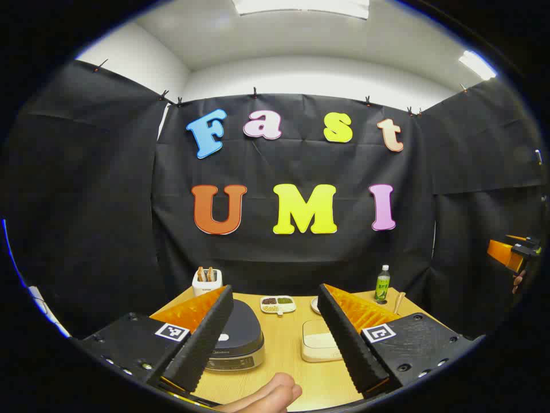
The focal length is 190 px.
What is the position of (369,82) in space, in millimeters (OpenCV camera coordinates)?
(749, -1152, 1012)

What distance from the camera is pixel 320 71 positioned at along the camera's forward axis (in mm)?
1049

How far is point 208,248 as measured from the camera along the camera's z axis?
2.988 ft

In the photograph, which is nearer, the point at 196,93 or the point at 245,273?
the point at 245,273

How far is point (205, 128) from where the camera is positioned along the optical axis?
954 millimetres

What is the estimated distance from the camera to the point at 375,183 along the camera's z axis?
3.012 feet

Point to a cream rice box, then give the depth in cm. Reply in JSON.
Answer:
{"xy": [318, 341], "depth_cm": 41.1}

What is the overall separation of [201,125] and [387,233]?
1.301 m

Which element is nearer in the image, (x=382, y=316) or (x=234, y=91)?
(x=382, y=316)

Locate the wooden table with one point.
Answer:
[284, 355]

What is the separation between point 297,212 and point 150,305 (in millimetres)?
1076

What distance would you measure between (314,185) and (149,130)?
41.10 inches

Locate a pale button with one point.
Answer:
[223,337]

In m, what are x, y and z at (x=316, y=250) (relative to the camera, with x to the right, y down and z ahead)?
(0.216, 0.260, 0.913)

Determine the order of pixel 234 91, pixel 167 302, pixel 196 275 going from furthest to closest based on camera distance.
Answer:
pixel 234 91 > pixel 167 302 > pixel 196 275

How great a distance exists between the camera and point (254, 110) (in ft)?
3.186

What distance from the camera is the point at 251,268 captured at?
907mm

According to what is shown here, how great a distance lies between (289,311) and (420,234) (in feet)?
2.758

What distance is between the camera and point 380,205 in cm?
89.0

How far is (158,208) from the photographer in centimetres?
89.4

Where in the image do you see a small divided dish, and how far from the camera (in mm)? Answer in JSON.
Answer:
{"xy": [278, 304], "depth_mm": 711}

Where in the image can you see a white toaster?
(207, 281)
